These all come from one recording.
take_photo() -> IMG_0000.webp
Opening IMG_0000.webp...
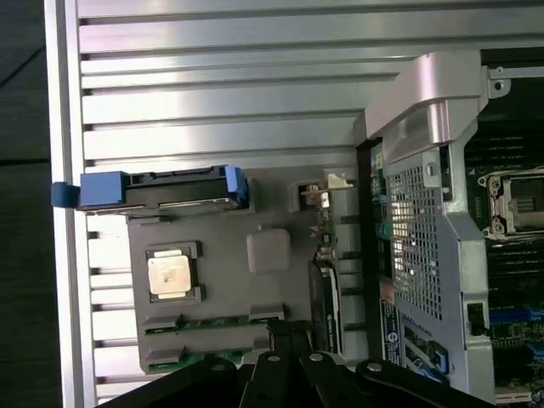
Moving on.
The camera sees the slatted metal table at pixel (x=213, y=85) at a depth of 0.375m.
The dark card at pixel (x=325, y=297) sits 0.290m from the camera.
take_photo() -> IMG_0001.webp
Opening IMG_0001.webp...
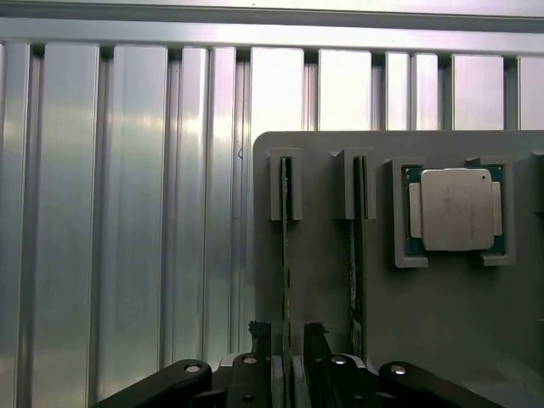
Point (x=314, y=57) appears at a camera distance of 0.200m.
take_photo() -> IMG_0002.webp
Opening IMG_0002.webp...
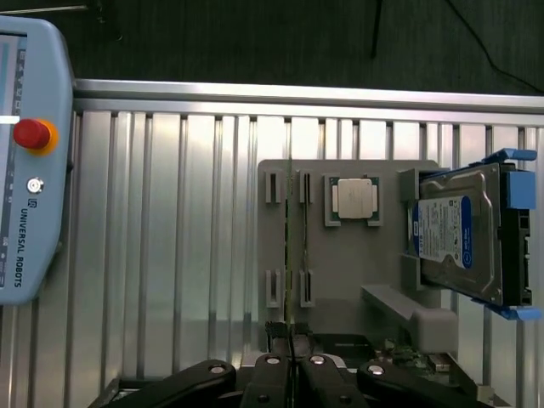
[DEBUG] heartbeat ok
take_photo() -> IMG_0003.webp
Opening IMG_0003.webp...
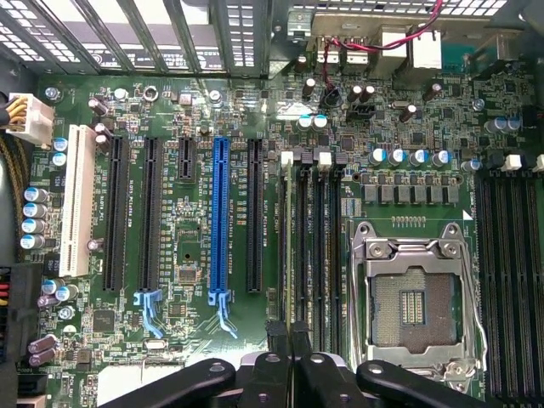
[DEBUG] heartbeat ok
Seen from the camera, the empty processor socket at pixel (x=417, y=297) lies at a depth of 0.202m.
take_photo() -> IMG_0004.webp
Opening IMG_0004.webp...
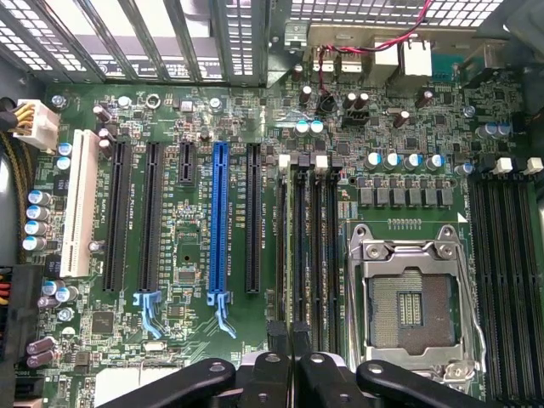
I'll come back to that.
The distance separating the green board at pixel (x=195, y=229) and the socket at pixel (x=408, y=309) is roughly 0.139m.
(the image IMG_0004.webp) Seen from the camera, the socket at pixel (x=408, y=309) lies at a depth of 0.203m.
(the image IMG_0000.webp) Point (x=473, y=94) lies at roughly 0.207m from the camera.
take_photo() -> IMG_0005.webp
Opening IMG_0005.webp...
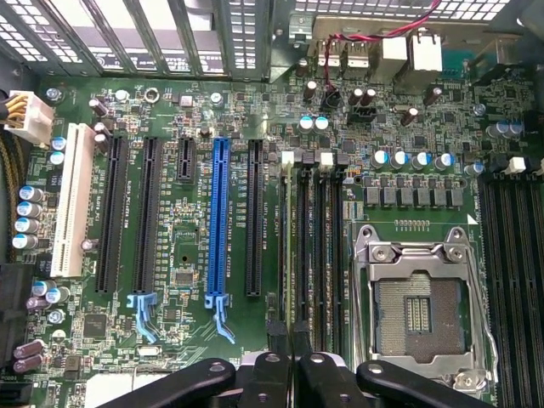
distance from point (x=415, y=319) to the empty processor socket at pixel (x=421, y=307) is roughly 0.008m
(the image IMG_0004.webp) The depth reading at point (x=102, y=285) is 0.193m.
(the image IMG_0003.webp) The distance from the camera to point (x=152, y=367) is 0.190m.
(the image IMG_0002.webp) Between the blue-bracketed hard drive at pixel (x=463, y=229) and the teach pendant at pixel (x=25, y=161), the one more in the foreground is the blue-bracketed hard drive.
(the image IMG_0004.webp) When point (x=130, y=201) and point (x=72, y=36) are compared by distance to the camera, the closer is point (x=72, y=36).
